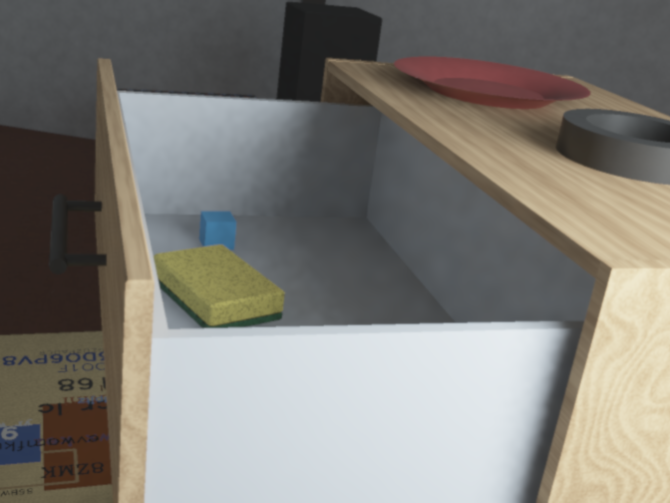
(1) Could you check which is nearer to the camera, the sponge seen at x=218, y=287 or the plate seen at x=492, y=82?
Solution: sponge
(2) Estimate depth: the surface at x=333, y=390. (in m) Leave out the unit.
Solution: 0.404
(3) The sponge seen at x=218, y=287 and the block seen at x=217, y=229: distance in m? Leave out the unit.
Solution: 0.132
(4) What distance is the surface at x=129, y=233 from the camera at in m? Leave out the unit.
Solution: 0.398
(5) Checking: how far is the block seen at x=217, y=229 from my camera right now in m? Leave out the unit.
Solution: 0.761
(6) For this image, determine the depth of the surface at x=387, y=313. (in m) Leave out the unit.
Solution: 0.692
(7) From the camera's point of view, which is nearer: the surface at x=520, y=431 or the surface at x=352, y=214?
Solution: surface at x=520, y=431
